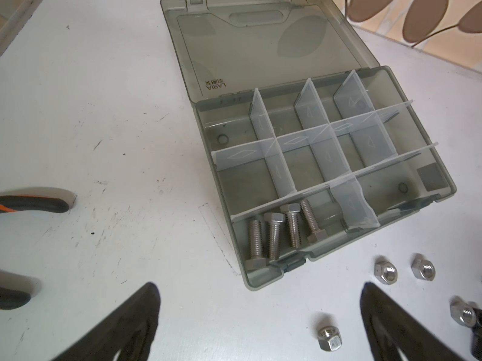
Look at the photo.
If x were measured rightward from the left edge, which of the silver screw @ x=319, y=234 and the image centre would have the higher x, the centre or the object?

the object

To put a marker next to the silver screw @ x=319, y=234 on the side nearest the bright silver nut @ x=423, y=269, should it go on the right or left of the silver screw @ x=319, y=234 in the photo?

right

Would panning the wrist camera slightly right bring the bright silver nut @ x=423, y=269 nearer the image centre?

yes

